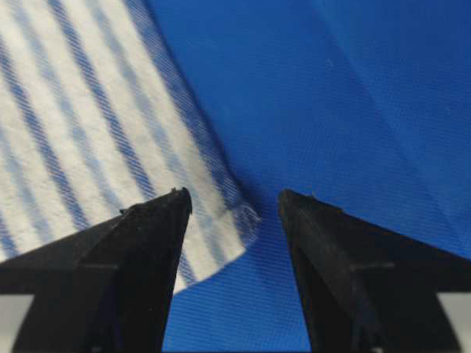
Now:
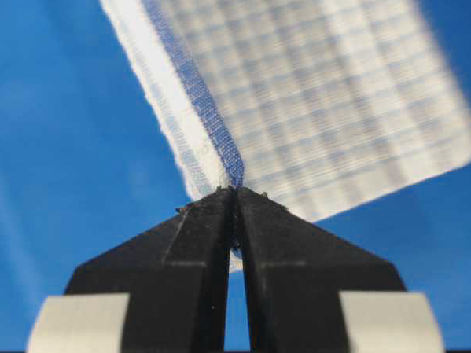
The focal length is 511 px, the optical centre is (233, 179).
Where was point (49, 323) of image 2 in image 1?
out of view
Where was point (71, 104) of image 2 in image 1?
out of view
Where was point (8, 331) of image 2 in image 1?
out of view
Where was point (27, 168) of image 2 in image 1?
out of view
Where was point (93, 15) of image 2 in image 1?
out of view
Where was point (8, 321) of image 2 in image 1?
out of view
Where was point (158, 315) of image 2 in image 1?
on the gripper
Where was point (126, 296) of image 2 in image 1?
on the gripper
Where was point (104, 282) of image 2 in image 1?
on the gripper
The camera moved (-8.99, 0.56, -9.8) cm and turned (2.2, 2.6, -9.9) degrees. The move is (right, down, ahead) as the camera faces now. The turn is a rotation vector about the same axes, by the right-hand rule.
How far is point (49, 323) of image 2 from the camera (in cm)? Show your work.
Match in image 1: out of view, so can't triangulate
Depth ≈ 7.2 cm
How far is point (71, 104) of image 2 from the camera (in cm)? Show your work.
Match in image 1: out of view, so can't triangulate
Depth ≈ 28.6 cm
